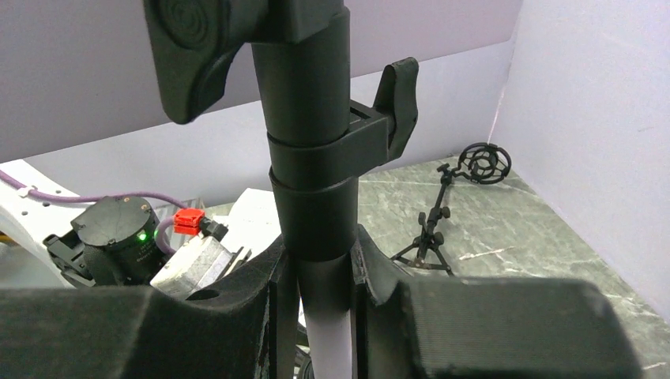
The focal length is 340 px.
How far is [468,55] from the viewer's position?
69.7 cm

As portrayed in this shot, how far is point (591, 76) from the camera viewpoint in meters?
0.546

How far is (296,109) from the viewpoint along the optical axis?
0.081m

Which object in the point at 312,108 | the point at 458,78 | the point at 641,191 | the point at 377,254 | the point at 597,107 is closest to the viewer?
the point at 312,108

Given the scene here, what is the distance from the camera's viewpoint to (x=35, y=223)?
339mm

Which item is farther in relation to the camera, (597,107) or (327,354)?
(597,107)

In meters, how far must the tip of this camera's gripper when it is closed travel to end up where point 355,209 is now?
0.045

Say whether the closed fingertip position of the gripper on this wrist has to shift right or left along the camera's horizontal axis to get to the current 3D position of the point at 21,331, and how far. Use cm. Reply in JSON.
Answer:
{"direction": "left", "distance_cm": 2.3}

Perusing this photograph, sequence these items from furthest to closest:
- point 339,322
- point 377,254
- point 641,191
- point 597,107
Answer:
point 597,107, point 641,191, point 339,322, point 377,254

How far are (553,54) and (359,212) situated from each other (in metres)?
0.459

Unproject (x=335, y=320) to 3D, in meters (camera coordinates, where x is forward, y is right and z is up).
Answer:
(0.127, -0.002, -0.049)

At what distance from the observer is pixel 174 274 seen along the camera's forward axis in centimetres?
23.6

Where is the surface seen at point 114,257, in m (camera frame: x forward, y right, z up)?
(0.281, -0.187, -0.058)

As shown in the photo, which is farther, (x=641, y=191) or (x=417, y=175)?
(x=417, y=175)

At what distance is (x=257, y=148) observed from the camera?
28.48 inches

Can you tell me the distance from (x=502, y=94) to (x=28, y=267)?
41.49 inches

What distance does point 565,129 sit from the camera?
0.618 metres

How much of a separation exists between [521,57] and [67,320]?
81.6 cm

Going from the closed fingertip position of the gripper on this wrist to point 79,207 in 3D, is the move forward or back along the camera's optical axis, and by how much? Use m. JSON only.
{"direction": "forward", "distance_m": 0.211}

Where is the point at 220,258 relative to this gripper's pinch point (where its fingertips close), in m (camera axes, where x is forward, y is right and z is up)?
(0.105, -0.084, -0.034)

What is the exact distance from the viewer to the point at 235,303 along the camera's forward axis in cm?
6.2

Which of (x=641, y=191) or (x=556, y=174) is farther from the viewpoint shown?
(x=556, y=174)

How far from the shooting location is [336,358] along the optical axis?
0.139 meters

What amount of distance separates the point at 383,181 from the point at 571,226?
0.370 meters

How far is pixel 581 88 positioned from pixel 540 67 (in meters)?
0.106

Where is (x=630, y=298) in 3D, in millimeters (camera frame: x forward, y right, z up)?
(512, 437, -168)

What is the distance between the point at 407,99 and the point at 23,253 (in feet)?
2.957
